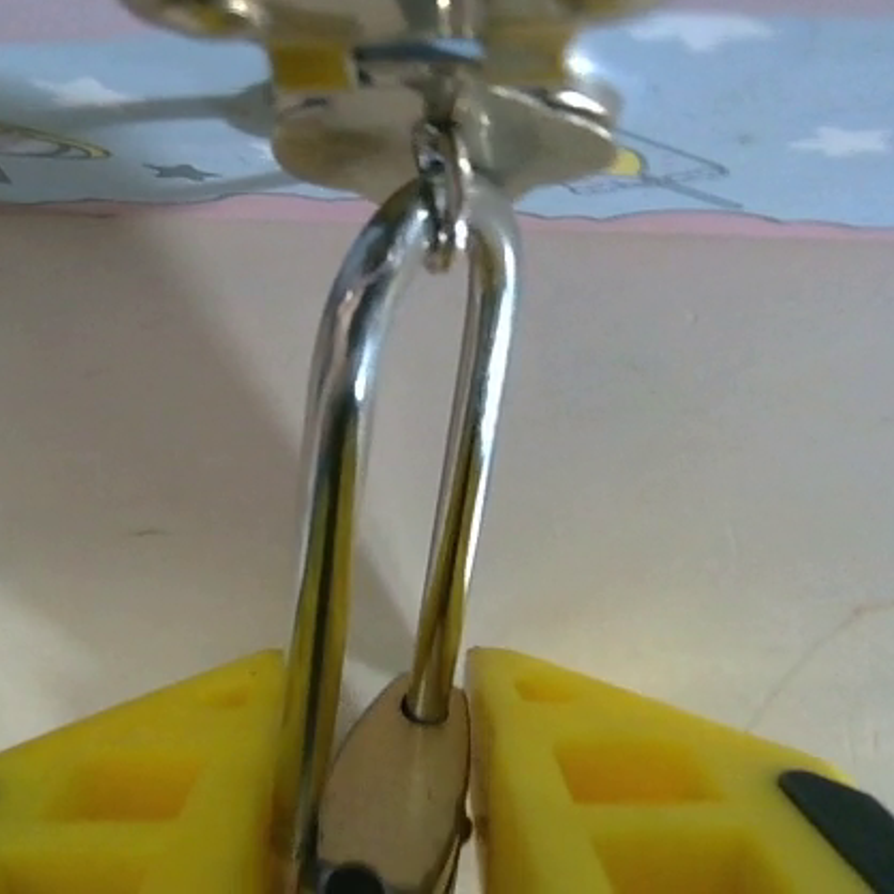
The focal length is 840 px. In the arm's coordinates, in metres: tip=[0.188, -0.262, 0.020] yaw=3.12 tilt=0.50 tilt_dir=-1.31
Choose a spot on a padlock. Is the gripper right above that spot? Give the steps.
Padlock: pixel (398, 807)
Where the gripper would land: (383, 692)
Gap right in the picture: about 0.005 m
Gap up in the picture: about -0.003 m
Picture right, in the arm's axes = (cos(yaw), sin(yaw)) = (cos(3.12), sin(3.12)) = (-1.000, 0.022)
Picture up, in the arm's axes = (-sin(yaw), cos(yaw)) = (-0.022, -1.000)
Move = gap right * picture right + gap up * picture up = 0.005 * (-1.000, 0.022) + (-0.003) * (-0.022, -1.000) = (-0.005, 0.003) m
New position = tip + move = (0.188, -0.262) + (-0.005, 0.003) = (0.183, -0.259) m
Length of the move = sqrt((-0.005)^2 + 0.003^2) = 0.006 m
Lined up (within 0.02 m)? 0.006 < 0.02, so yes
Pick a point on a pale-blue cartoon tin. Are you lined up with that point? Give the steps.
Pale-blue cartoon tin: pixel (882, 170)
Where the gripper would land: (383, 692)
Gap right in the picture: about 0.045 m
Gap up in the picture: about 0.051 m
Picture right, in the arm's axes = (cos(yaw), sin(yaw)) = (cos(3.12), sin(3.12)) = (-1.000, 0.022)
Picture up, in the arm's axes = (-sin(yaw), cos(yaw)) = (-0.022, -1.000)
Move = gap right * picture right + gap up * picture up = 0.045 * (-1.000, 0.022) + 0.051 * (-0.022, -1.000) = (-0.046, -0.050) m
New position = tip + move = (0.188, -0.262) + (-0.046, -0.050) = (0.142, -0.312) m
Length of the move = sqrt((-0.046)^2 + (-0.050)^2) = 0.068 m
Lined up (within 0.02 m)? 0.068 >= 0.02, so no
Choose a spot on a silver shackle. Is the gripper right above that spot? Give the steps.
Silver shackle: pixel (338, 443)
Where the gripper would land: (383, 692)
Gap right in the picture: about 0.001 m
Gap up in the picture: about 0.029 m
Picture right, in the arm's axes = (cos(yaw), sin(yaw)) = (cos(3.12), sin(3.12)) = (-1.000, 0.022)
Picture up, in the arm's axes = (-sin(yaw), cos(yaw)) = (-0.022, -1.000)
Move = gap right * picture right + gap up * picture up = 0.001 * (-1.000, 0.022) + 0.029 * (-0.022, -1.000) = (-0.002, -0.029) m
New position = tip + move = (0.188, -0.262) + (-0.002, -0.029) = (0.186, -0.291) m
Length of the move = sqrt((-0.002)^2 + (-0.029)^2) = 0.029 m
Lined up (within 0.02 m)? 0.029 >= 0.02, so no
